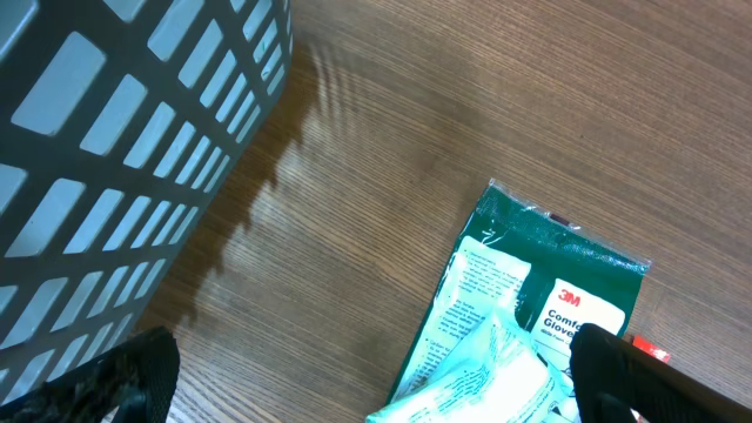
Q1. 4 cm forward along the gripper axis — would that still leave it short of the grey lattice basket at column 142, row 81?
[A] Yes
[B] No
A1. [A] Yes

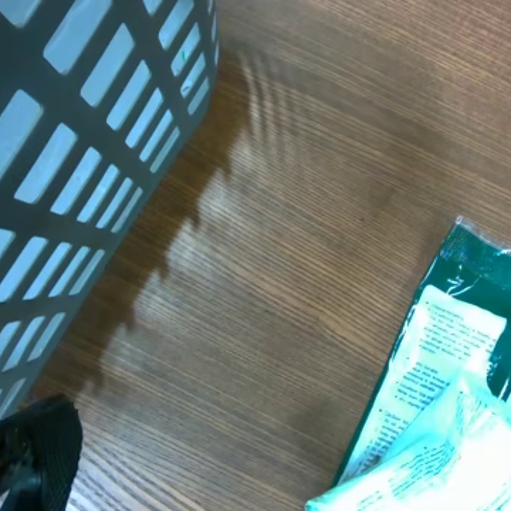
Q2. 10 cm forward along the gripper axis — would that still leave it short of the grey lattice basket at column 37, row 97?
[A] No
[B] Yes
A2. [A] No

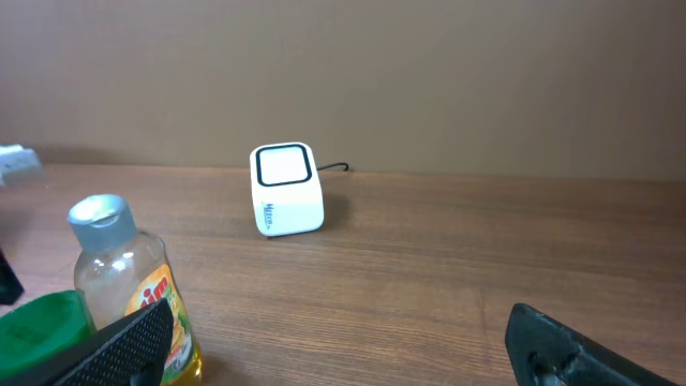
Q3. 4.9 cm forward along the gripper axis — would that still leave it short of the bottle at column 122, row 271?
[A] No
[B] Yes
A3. [B] Yes

